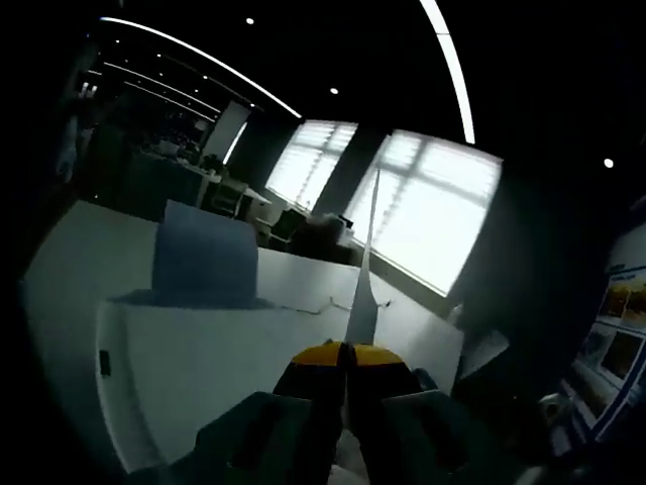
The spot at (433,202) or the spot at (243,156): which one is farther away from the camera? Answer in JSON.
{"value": "spot at (243,156)"}
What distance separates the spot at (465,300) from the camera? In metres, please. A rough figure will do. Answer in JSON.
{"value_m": 1.9}
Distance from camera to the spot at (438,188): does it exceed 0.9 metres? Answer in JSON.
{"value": true}
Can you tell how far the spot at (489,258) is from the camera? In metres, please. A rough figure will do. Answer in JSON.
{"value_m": 1.8}
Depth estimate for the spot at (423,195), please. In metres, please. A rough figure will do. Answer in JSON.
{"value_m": 2.2}
